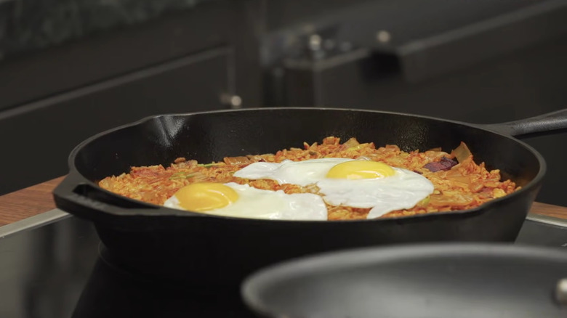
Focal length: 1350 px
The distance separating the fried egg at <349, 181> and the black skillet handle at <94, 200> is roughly 0.188m.
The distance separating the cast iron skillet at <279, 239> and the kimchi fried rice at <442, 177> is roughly 0.218m.
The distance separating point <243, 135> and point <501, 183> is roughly 0.213m.
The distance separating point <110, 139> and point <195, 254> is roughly 0.198m.
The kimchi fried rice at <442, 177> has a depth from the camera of 0.935m.
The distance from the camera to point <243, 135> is 1.021m.
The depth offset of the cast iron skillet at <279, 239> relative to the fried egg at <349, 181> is -0.144m.
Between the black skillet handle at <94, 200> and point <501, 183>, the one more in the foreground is the black skillet handle at <94, 200>.
